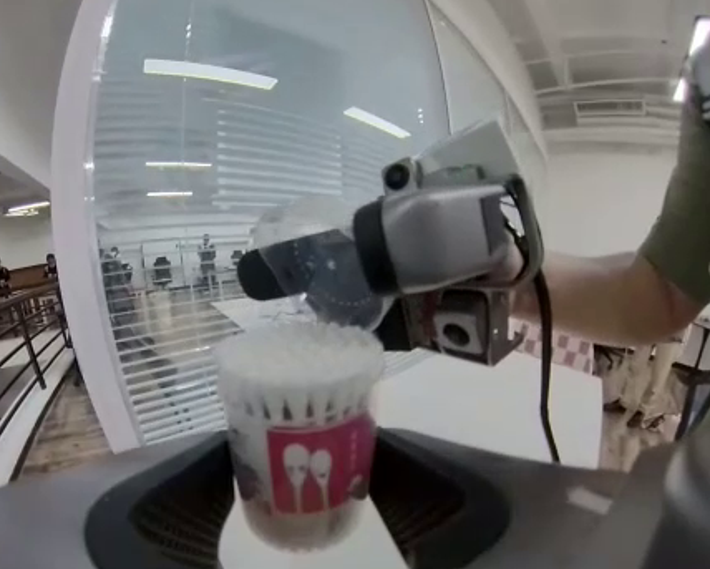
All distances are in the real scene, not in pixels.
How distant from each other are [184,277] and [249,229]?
0.503 ft

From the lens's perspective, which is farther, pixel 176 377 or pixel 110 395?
pixel 176 377

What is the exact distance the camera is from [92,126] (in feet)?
0.730

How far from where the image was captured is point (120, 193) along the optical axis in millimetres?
279

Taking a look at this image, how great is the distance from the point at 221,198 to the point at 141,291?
220mm

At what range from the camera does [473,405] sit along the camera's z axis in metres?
0.635

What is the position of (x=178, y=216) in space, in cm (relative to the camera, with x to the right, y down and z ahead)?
(-29.2, -12.6, 35.3)

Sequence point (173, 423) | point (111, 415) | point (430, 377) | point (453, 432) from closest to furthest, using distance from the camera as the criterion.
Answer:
point (111, 415), point (173, 423), point (453, 432), point (430, 377)

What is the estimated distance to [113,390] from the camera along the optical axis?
0.869 ft

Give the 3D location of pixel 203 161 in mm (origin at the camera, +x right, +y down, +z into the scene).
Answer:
(-255, -227, 370)

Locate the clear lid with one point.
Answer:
(316, 281)

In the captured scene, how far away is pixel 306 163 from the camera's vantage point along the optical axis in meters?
0.517

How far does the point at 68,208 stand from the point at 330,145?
532mm

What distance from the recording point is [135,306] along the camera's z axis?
12.37 inches

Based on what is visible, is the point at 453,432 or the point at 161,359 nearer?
the point at 161,359

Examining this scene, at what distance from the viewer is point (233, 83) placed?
38.2 cm

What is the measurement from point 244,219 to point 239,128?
0.180 metres

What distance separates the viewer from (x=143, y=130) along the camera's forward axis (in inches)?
11.37

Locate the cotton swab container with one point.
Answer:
(302, 457)
